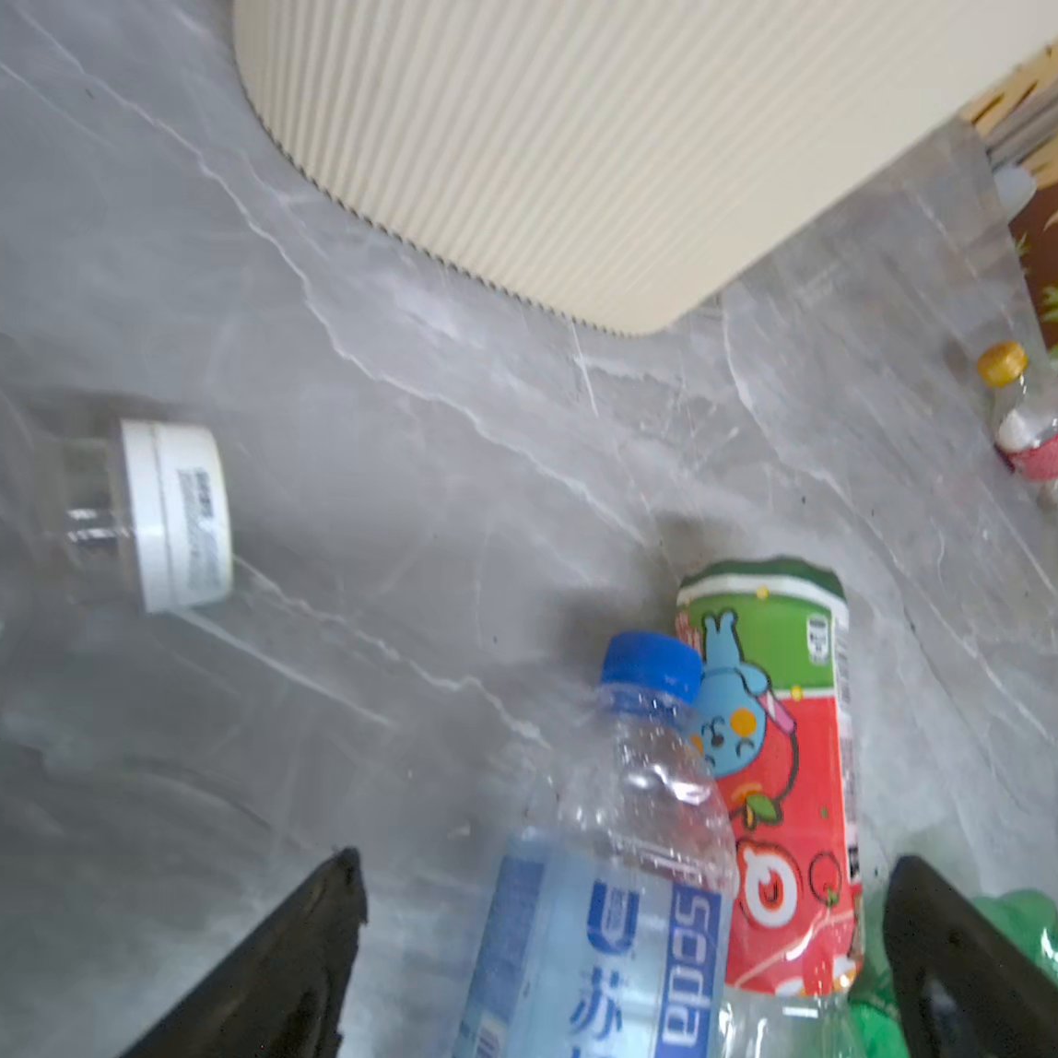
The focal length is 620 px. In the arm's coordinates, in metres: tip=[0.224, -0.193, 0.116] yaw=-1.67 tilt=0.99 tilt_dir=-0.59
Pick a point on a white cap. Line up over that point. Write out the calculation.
White cap: pixel (178, 497)
Going straight down, the gripper lands at: (404, 853)
Offset right in the picture ≈ -0.068 m
Offset up in the picture ≈ 0.069 m
Picture right, in the arm's axes = (cos(yaw), sin(yaw)) = (cos(-1.67), sin(-1.67)) = (-0.099, -0.995)
Picture up, in the arm's axes = (-sin(yaw), cos(yaw)) = (0.995, -0.099)
Move = offset right × picture right + offset up × picture up = -0.068 × (-0.099, -0.995) + 0.069 × (0.995, -0.099) = (0.075, 0.061) m
New position = tip + move = (0.224, -0.193) + (0.075, 0.061) = (0.299, -0.132) m
Length of the move = √(0.075² + 0.061²) = 0.097 m
Lined up already (within 0.02 m)? 0.097 ≥ 0.02, so no
